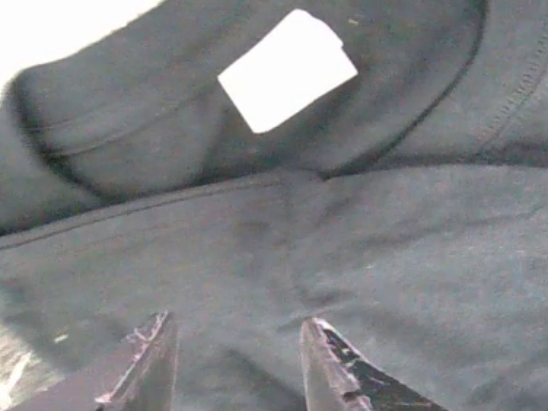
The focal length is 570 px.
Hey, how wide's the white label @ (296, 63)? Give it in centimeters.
I'd say 2.4 cm.
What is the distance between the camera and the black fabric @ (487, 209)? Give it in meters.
That's 0.187 m.
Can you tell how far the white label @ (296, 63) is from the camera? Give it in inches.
Somewhere near 6.8 in.
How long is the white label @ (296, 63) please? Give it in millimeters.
36 mm, roughly.
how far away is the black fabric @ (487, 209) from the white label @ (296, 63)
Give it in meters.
Roughly 0.079 m in a straight line.
